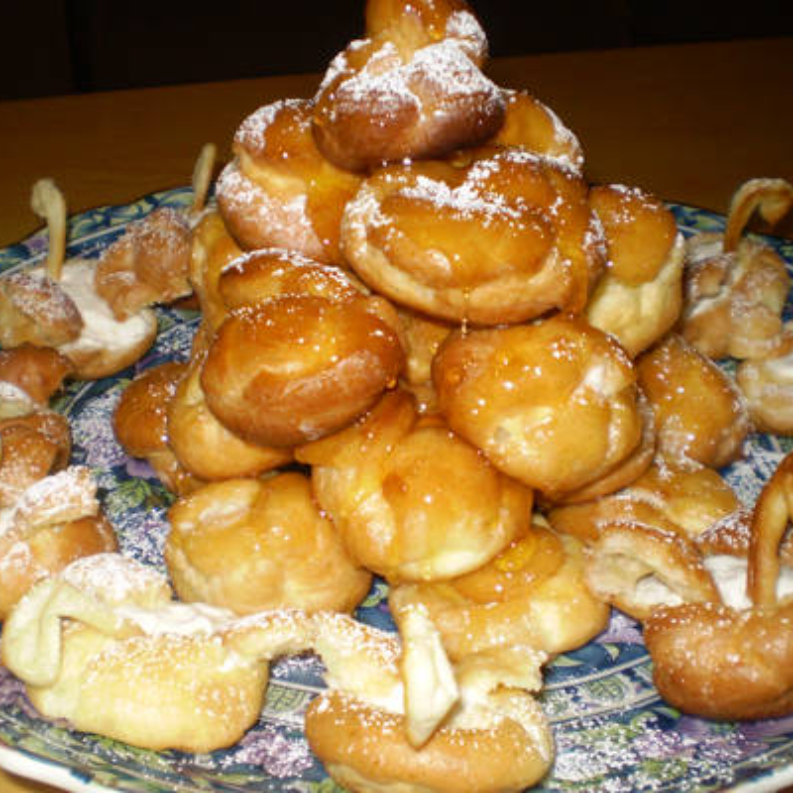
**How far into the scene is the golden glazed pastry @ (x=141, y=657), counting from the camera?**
Around 0.43 metres

